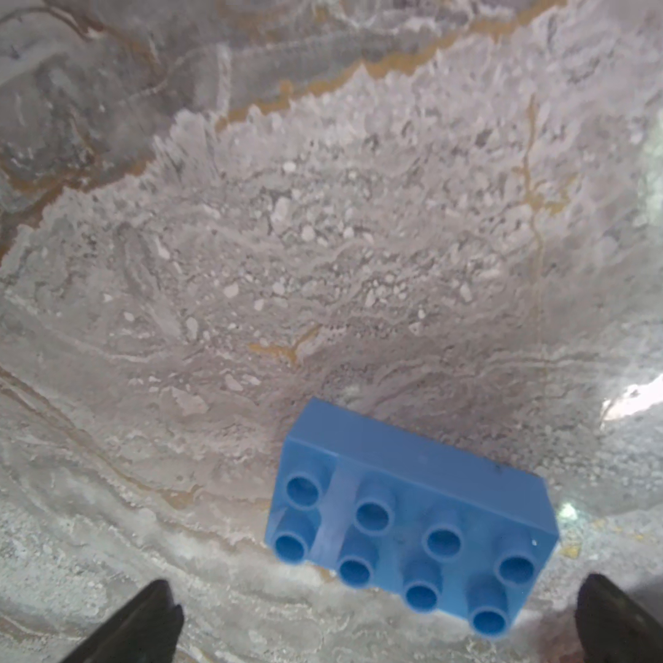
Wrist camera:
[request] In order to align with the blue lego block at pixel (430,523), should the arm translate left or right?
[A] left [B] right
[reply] B
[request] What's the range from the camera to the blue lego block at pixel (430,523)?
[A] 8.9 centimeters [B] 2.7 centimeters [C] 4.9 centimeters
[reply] A
